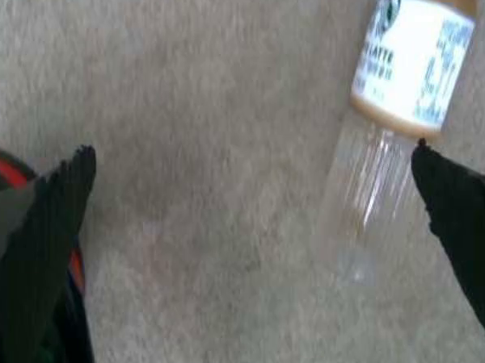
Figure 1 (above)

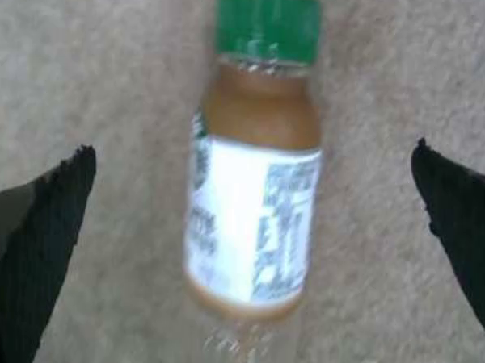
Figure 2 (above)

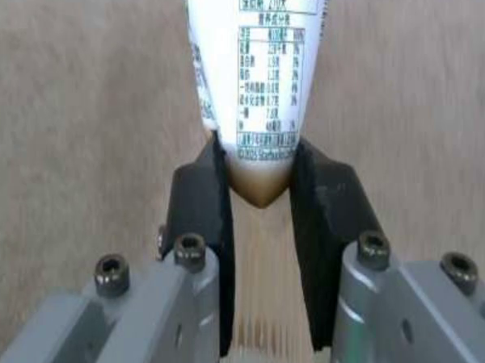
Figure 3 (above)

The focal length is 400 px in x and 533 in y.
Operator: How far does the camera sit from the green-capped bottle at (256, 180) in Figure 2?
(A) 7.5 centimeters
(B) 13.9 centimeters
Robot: B
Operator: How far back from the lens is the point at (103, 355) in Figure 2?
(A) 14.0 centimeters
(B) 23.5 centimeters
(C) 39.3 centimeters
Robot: B
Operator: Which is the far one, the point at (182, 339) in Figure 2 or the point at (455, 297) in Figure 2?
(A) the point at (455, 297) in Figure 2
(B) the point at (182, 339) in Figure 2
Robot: B
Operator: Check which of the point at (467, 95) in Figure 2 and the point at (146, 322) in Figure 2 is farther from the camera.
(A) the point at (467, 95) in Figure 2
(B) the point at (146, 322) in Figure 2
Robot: B
